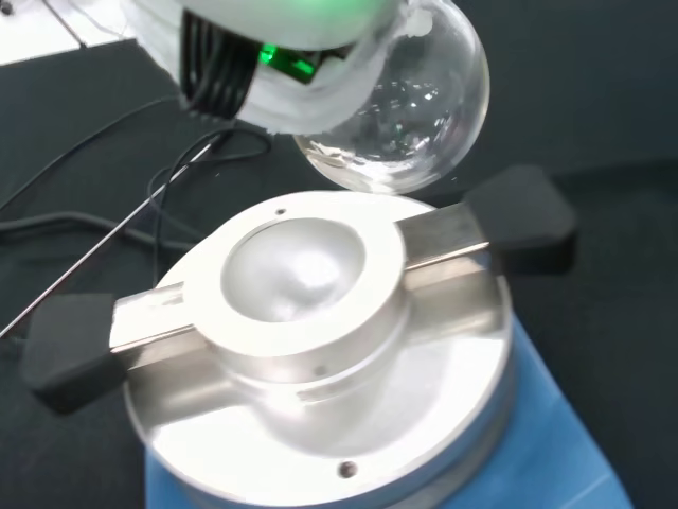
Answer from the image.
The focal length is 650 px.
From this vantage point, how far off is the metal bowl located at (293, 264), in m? 0.236 m.
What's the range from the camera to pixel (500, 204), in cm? 22.7 cm.
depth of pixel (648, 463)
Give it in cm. 27.4 cm.
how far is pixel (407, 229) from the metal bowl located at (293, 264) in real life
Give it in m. 0.043 m.
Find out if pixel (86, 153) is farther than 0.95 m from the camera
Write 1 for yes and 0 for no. 0
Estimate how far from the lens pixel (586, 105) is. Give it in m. 0.457 m.
